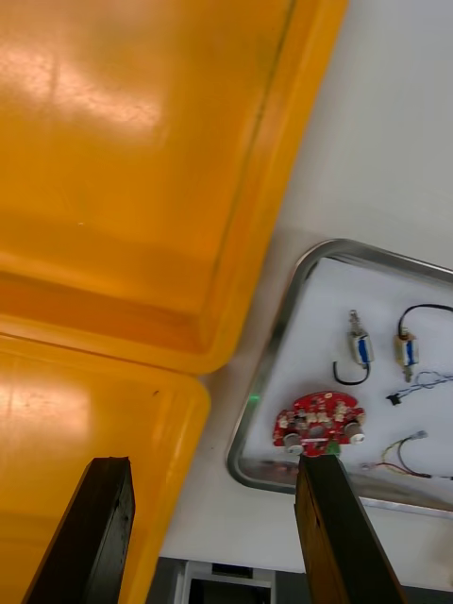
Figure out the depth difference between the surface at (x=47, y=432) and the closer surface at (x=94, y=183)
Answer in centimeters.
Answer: Roughly 7.2 cm
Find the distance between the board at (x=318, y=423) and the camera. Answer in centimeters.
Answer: Roughly 36.8 cm
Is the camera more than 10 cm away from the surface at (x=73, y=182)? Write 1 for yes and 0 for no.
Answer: 1
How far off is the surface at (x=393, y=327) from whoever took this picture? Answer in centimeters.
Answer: Roughly 35.2 cm
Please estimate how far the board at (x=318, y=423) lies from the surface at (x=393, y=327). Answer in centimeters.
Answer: Roughly 11.9 cm
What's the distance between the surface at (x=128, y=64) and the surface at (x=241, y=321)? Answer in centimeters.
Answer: Roughly 20.3 cm
